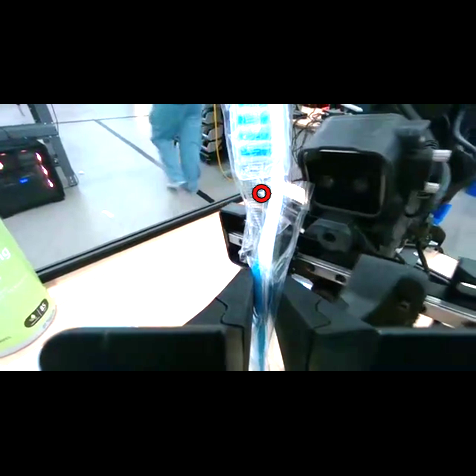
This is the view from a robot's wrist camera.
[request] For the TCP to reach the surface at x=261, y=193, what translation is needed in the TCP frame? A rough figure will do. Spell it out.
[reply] Left by zero centimetres, up by four centimetres and back by zero centimetres.
